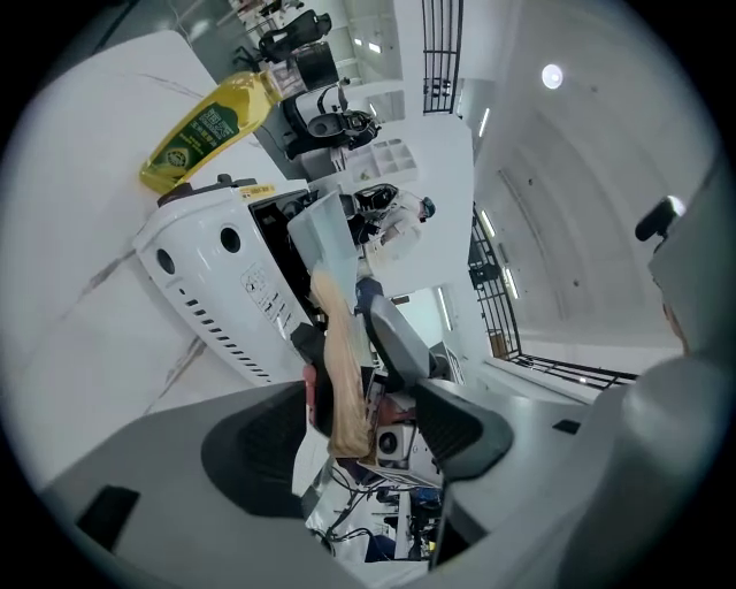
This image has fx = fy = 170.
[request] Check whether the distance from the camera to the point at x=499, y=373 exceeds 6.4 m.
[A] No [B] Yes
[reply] [A] No
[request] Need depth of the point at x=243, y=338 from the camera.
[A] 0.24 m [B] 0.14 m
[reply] [B] 0.14 m
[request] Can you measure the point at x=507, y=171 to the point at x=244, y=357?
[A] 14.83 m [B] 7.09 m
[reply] [B] 7.09 m
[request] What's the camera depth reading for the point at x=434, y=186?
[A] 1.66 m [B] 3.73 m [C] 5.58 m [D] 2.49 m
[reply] [D] 2.49 m
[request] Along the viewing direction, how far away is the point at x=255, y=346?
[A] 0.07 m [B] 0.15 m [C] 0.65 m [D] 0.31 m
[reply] [B] 0.15 m
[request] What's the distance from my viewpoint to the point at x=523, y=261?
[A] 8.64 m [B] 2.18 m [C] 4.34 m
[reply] [C] 4.34 m
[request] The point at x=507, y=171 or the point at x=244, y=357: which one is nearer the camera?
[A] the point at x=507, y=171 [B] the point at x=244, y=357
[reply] [B] the point at x=244, y=357
